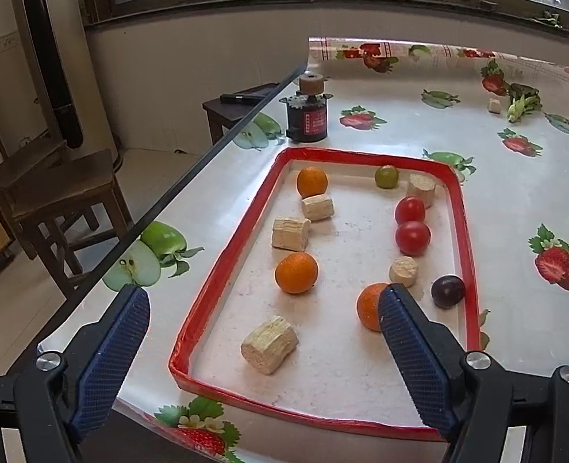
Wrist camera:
> How far back from the lens is the spot at pixel (x=485, y=19)?
Maybe 1.05 m.
> Where along the depth axis is the spot at pixel (x=136, y=51), counting from the camera?
Somewhere near 1.62 m.
> The spot at pixel (x=166, y=79) and the spot at pixel (x=392, y=77): which one is nearer to the camera?
The spot at pixel (x=392, y=77), I think.
> What's the length of the vector from the spot at pixel (x=61, y=99) to the spot at pixel (x=136, y=51)?
I'd say 0.49 m.
> distance camera the spot at pixel (x=229, y=81)
The depth is 1.62 m.
> Could you figure out which of the spot at pixel (x=61, y=99) and the spot at pixel (x=117, y=73) is farther away?
The spot at pixel (x=117, y=73) is further.
> How much is the distance from the spot at pixel (x=485, y=19) to the spot at pixel (x=392, y=77)?
Somewhere around 0.86 m.
> From the spot at pixel (x=229, y=81), how far is the spot at pixel (x=166, y=79)?
They're about 0.38 m apart.
